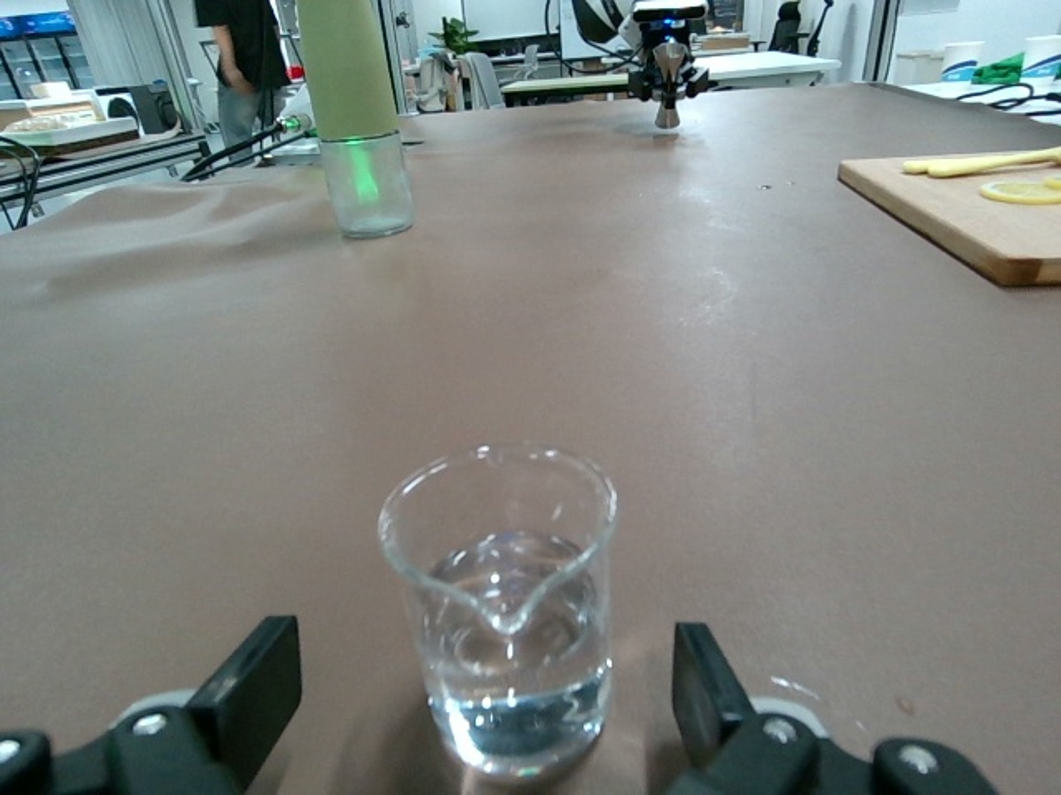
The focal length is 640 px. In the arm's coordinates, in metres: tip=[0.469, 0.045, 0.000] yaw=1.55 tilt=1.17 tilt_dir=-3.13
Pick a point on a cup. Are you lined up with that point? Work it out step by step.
Cup: pixel (494, 534)
Spot straight below the gripper: (493, 637)
Error right in the image ≈ -0.002 m
Error up in the image ≈ 0.050 m
Image right, in the arm's axes = (cos(yaw), sin(yaw)) = (cos(1.55), sin(1.55)) = (0.021, 1.000)
Image up, in the arm's axes = (-sin(yaw), cos(yaw)) = (-1.000, 0.021)
Move = error right × image right + error up × image up = -0.002 × (0.021, 1.000) + 0.050 × (-1.000, 0.021) = (-0.050, -0.001) m
Goal = tip + move = (0.469, 0.045) + (-0.050, -0.001) = (0.419, 0.044) m
Distance to move = √((-0.050)² + (-0.001)²) = 0.050 m
Lined up (within 0.02 m)? 0.050 ≥ 0.02, so no
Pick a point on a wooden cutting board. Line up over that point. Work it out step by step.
Wooden cutting board: pixel (1012, 240)
Spot straight below the gripper: (493, 637)
Error right in the image ≈ 0.305 m
Error up in the image ≈ 0.264 m
Image right, in the arm's axes = (cos(yaw), sin(yaw)) = (cos(1.55), sin(1.55)) = (0.021, 1.000)
Image up, in the arm's axes = (-sin(yaw), cos(yaw)) = (-1.000, 0.021)
Move = error right × image right + error up × image up = 0.305 × (0.021, 1.000) + 0.264 × (-1.000, 0.021) = (-0.258, 0.311) m
Goal = tip + move = (0.469, 0.045) + (-0.258, 0.311) = (0.211, 0.356) m
Distance to move = √((-0.258)² + 0.311²) = 0.404 m
Lined up already (within 0.02 m)? 0.404 ≥ 0.02, so no
